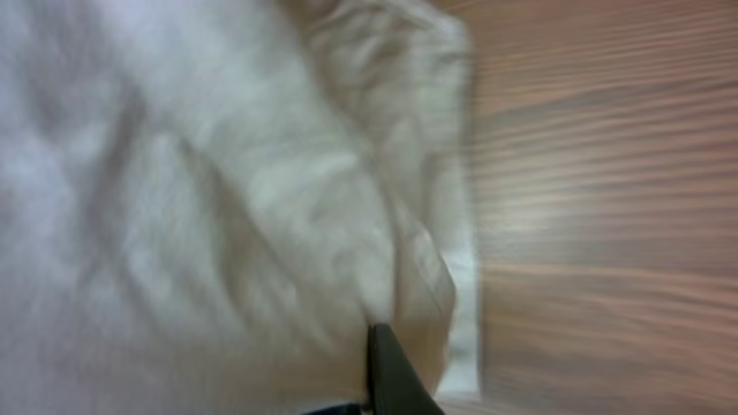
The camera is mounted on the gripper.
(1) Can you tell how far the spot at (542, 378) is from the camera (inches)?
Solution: 9 in
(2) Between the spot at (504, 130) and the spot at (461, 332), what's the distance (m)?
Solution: 0.14 m
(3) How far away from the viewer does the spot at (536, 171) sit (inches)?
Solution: 10 in
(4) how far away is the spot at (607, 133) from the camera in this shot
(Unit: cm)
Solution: 24 cm
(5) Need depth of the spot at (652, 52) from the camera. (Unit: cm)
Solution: 24 cm
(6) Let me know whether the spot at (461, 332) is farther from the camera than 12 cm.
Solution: yes
